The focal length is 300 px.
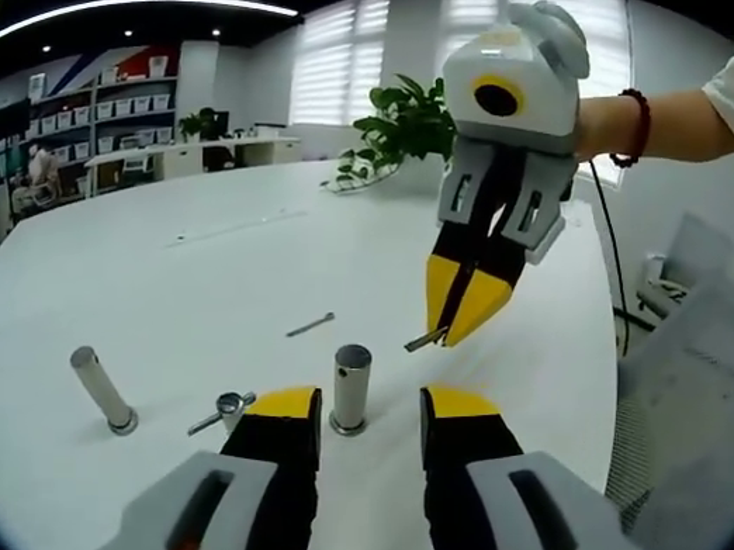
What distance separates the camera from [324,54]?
3131 millimetres

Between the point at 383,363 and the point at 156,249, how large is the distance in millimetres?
372

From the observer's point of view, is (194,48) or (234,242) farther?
(194,48)

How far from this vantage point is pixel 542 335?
282 mm

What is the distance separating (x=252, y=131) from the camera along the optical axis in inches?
138.78

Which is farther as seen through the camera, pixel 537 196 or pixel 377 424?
pixel 377 424

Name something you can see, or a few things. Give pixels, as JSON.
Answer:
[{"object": "fitted cotter pin", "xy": [204, 419]}]

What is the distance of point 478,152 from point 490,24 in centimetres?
275.2

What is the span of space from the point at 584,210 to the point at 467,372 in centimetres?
140.4

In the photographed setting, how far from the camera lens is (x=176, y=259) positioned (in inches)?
13.69

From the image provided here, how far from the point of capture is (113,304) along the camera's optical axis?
0.789ft

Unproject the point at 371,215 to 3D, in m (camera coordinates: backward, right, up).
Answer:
(-0.593, 0.010, 0.119)

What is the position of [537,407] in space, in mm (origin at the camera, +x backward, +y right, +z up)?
(-195, 138, -109)

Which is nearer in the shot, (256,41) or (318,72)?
(318,72)

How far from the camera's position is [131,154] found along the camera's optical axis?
2.210 m

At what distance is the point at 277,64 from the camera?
148.65 inches

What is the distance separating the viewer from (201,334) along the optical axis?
23.7 centimetres

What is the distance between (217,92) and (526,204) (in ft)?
19.235
